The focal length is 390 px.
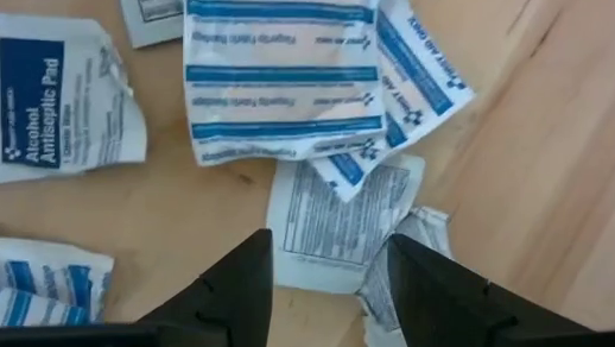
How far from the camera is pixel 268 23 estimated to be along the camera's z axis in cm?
11.1

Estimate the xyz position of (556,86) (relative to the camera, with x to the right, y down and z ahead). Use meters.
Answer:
(0.090, -0.032, 0.140)

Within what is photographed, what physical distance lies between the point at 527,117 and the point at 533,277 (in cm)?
6.2

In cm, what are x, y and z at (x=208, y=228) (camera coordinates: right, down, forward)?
(-3.3, 1.8, 12.6)

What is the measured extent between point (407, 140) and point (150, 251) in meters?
0.09

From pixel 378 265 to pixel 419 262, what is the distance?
48 mm

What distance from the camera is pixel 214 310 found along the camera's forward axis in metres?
0.06

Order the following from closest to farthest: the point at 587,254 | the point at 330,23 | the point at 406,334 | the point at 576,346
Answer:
1. the point at 576,346
2. the point at 406,334
3. the point at 330,23
4. the point at 587,254

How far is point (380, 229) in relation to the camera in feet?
0.43

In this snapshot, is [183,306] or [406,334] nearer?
[183,306]

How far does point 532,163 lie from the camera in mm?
143

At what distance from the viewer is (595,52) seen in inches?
5.56

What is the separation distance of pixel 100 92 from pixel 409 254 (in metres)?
0.10

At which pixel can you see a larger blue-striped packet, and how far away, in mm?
[278,65], 114 mm

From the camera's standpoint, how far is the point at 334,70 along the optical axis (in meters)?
0.12

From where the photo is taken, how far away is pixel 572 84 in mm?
141

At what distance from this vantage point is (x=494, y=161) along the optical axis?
14.0cm

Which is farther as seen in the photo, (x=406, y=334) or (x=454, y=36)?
(x=454, y=36)
